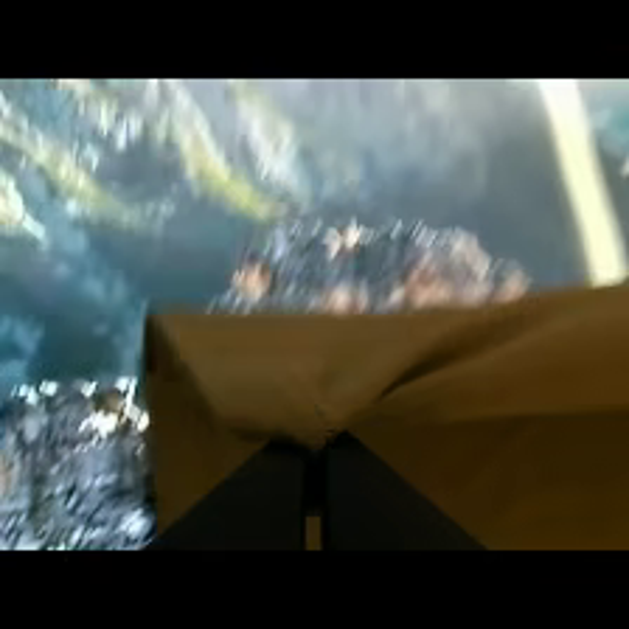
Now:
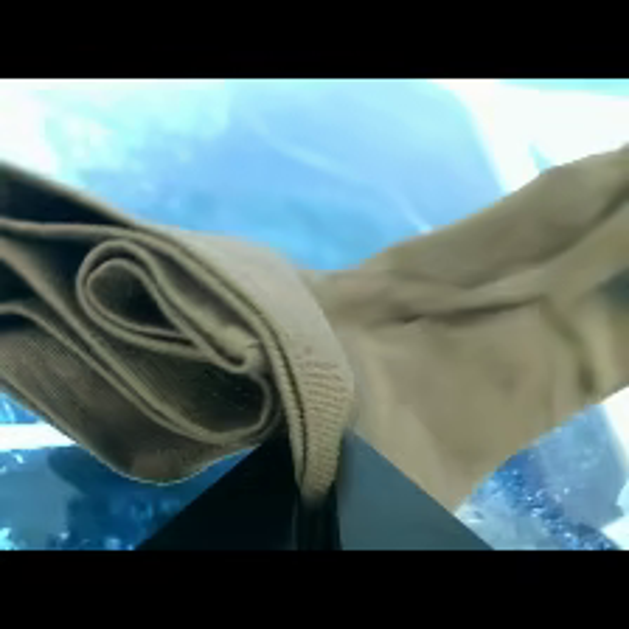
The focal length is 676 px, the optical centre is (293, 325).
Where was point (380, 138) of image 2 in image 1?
out of view
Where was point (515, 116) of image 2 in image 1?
out of view
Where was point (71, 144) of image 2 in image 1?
[340, 168]
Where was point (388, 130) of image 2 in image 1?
out of view
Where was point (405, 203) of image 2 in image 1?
out of view
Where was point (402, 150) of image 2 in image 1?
out of view
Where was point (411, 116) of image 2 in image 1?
out of view
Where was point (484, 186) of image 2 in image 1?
out of view
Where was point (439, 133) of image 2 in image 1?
out of view
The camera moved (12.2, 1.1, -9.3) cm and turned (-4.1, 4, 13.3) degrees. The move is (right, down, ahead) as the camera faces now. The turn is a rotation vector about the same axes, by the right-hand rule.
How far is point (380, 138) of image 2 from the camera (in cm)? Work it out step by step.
Match in image 1: out of view, so can't triangulate
Estimated depth ≈ 50.2 cm
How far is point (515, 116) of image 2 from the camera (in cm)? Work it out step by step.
Match in image 1: out of view, so can't triangulate
Estimated depth ≈ 53.8 cm
